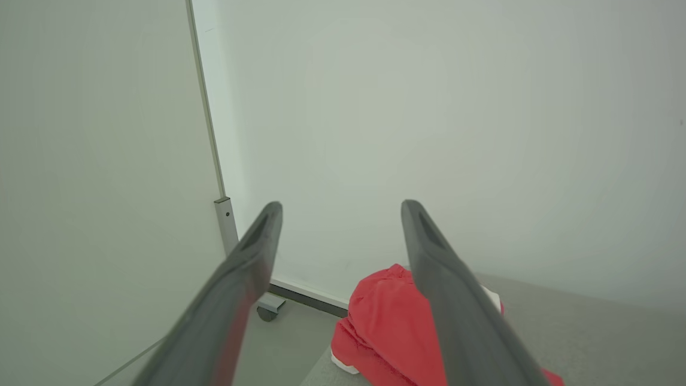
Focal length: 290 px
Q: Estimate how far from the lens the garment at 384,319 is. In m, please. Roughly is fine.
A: 0.35 metres
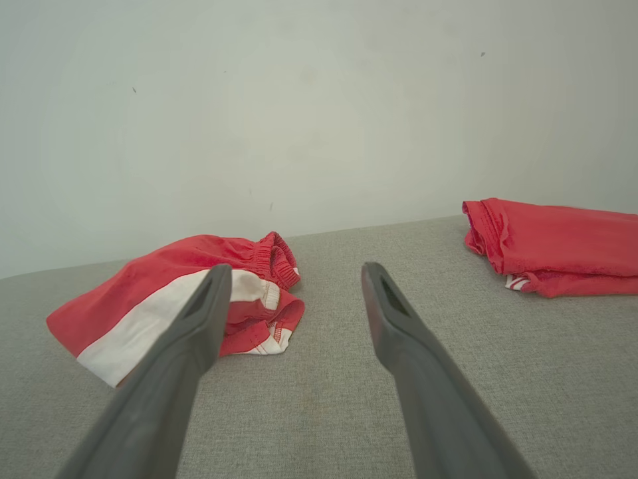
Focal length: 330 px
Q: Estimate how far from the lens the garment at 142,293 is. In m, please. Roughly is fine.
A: 0.24 metres
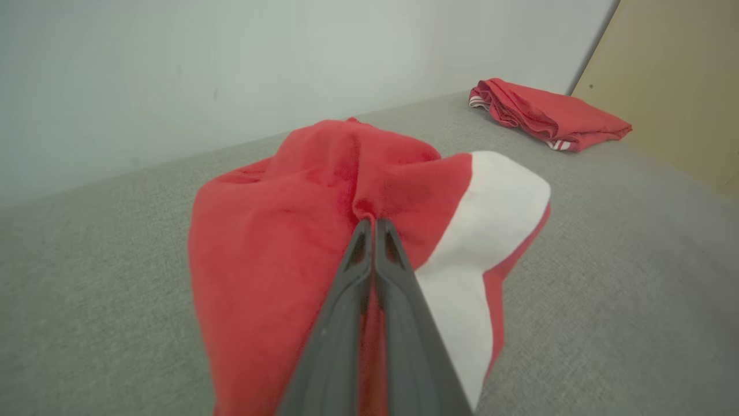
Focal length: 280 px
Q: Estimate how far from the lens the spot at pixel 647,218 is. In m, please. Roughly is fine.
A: 0.27 metres
